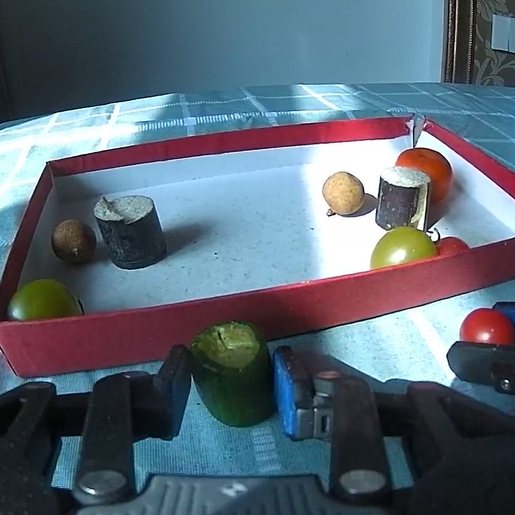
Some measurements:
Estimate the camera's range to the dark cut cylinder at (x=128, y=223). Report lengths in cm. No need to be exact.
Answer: It's 23 cm away.
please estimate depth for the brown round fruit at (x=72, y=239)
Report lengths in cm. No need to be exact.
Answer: Looks like 24 cm.
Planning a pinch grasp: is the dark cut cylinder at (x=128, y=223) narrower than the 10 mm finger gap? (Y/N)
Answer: N
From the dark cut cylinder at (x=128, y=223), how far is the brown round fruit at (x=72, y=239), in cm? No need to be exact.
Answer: 4 cm or so.
